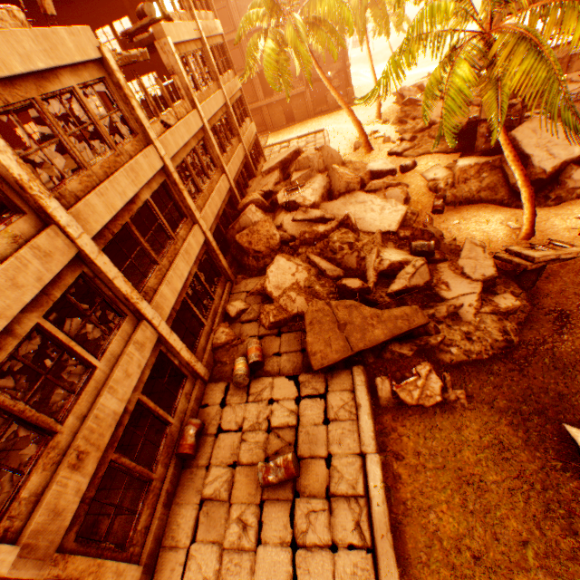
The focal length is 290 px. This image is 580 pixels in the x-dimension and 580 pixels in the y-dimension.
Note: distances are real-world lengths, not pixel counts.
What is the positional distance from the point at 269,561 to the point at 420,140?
2178cm

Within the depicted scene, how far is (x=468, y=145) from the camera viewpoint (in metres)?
16.6

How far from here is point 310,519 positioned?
638cm

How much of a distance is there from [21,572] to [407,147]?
22263 millimetres

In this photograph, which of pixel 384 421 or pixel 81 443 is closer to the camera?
pixel 81 443

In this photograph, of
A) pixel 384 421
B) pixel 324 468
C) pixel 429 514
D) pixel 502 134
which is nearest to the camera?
pixel 429 514

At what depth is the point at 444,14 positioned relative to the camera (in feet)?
24.6

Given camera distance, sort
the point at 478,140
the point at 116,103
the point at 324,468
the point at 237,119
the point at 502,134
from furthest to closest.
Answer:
the point at 237,119
the point at 478,140
the point at 502,134
the point at 116,103
the point at 324,468

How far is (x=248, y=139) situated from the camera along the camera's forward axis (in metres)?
20.4

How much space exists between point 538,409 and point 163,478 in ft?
32.8

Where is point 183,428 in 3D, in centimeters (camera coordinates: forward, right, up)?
(862, -317, -411)

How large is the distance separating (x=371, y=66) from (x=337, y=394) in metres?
27.7

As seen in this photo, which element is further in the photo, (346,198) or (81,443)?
(346,198)

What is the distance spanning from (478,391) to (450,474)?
261 centimetres

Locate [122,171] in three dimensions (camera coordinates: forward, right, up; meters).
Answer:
(7.96, -4.59, 3.25)

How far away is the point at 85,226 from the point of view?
21.5ft

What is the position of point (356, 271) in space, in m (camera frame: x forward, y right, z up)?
(11.01, 2.53, 0.71)

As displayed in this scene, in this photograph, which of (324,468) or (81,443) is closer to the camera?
(81,443)

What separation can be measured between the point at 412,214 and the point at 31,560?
628 inches

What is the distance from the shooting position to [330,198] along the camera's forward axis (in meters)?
15.4

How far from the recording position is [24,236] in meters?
5.41

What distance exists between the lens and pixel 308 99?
32.4 metres

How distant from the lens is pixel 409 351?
8.91m
